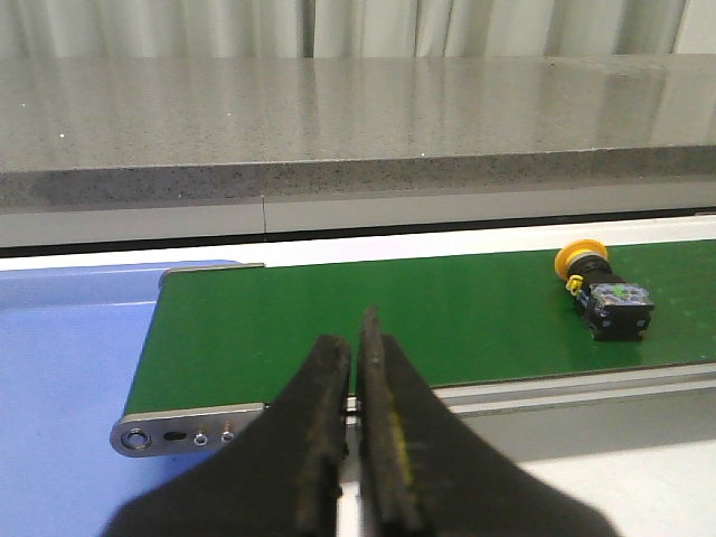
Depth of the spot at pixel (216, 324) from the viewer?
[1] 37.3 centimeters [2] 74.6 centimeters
[1] 37.3 centimeters
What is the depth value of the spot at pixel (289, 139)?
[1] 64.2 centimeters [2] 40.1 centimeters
[1] 64.2 centimeters
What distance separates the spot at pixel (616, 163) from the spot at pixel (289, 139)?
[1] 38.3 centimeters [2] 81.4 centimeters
[1] 38.3 centimeters
